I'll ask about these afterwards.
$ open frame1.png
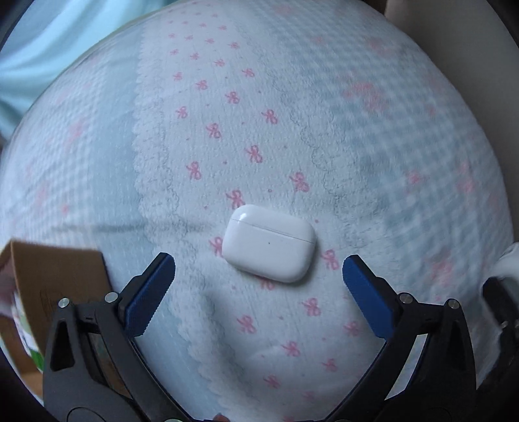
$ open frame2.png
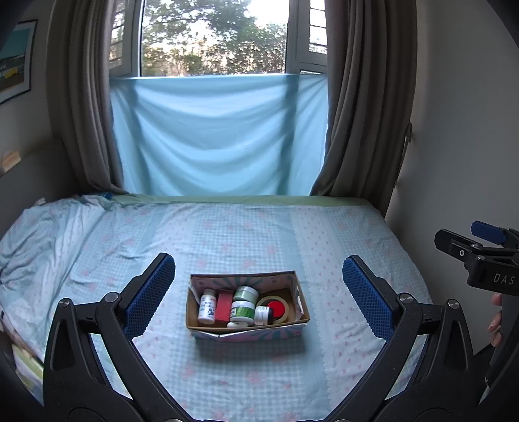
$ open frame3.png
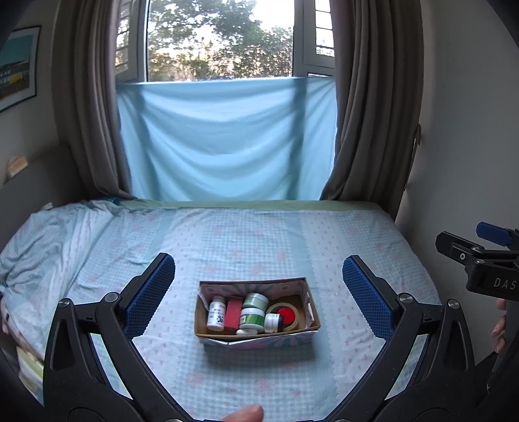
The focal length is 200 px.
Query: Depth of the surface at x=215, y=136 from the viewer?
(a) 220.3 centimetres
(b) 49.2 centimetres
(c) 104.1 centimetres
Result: c
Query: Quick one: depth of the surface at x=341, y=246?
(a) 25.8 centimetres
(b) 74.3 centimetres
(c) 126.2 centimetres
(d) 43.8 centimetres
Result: b
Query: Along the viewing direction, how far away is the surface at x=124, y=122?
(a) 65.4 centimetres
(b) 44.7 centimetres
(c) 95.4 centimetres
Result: c
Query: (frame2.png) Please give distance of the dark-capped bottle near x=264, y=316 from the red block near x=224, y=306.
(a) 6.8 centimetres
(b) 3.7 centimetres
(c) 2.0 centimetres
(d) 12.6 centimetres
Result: d
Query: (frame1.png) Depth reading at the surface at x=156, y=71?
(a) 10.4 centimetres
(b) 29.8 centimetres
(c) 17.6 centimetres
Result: c
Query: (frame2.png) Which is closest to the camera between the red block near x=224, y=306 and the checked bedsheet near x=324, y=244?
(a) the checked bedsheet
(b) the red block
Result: b
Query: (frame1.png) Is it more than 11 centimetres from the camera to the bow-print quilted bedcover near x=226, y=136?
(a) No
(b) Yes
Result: b
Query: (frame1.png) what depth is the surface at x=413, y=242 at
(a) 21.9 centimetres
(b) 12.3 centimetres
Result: b
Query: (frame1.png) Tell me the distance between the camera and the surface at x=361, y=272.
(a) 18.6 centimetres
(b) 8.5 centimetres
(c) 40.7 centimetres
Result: b
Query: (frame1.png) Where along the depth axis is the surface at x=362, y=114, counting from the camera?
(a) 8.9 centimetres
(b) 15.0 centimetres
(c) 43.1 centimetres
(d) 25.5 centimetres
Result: b
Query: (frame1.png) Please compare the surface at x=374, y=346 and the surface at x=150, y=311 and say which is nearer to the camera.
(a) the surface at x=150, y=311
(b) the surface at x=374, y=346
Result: a
